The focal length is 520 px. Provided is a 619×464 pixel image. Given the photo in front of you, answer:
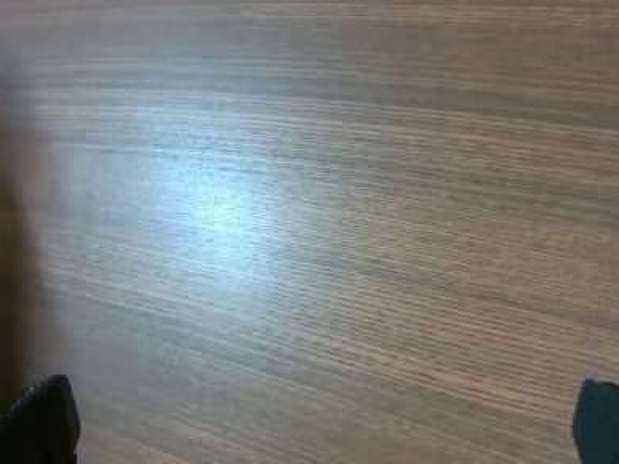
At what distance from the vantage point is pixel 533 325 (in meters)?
0.26

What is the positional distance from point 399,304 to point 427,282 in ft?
0.07

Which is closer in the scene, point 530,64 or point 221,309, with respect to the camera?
point 530,64

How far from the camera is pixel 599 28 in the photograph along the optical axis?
264 mm

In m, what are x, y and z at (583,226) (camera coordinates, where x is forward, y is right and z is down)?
(0.254, 0.138, -0.003)

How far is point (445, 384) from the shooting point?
0.882 feet

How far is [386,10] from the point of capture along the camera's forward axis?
0.31 meters

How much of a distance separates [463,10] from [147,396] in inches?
11.95

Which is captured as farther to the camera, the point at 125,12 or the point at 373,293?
the point at 125,12

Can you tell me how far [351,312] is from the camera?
11.54 inches

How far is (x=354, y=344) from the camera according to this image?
11.41 inches

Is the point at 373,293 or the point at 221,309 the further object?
the point at 221,309

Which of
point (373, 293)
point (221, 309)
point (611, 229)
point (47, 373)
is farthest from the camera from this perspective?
point (47, 373)

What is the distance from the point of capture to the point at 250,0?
35.1 centimetres

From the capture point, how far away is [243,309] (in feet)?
1.04

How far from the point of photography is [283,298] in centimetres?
31.0

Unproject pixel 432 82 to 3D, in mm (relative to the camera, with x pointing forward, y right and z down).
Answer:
(295, 72, -87)

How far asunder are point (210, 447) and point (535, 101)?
0.27 m

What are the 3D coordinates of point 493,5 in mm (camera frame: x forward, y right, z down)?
(287, 106, -130)

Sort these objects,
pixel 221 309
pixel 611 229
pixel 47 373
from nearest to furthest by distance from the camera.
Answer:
pixel 611 229, pixel 221 309, pixel 47 373

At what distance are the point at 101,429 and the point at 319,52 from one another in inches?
10.98

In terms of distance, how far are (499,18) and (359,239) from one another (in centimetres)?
14.9

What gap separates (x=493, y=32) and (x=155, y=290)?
0.26 metres
